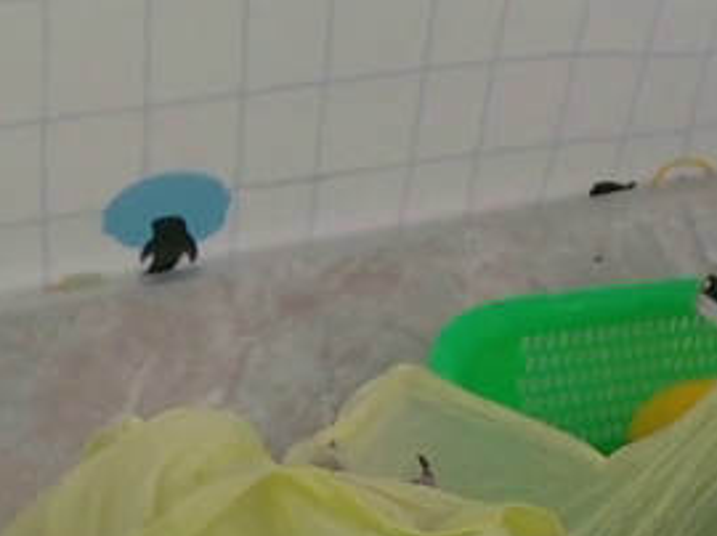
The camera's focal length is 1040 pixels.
Determine whether the point at (343, 330) is positioned at a distance of less than 30 cm from the camera.
(A) No
(B) Yes
Answer:
(A) No
Distance of the point at (30, 168) from the lens?
(A) 133.0 cm
(B) 66.1 cm
(C) 538.5 cm
(D) 267.6 cm
Answer:
(B) 66.1 cm
which is deeper the point at (657, 165) or the point at (17, 134)
(A) the point at (17, 134)
(B) the point at (657, 165)
Answer:
(B) the point at (657, 165)
how much further is the point at (675, 160) than the point at (288, 54) from the cam
(A) 8.6 cm
(B) 13.8 cm
(C) 22.2 cm
(D) 35.8 cm
Answer:
(C) 22.2 cm
What distance is the point at (439, 319) from the camera at?
(A) 98.0 cm
(B) 69.0 cm
(C) 197.6 cm
(D) 139.1 cm
Answer:
(B) 69.0 cm
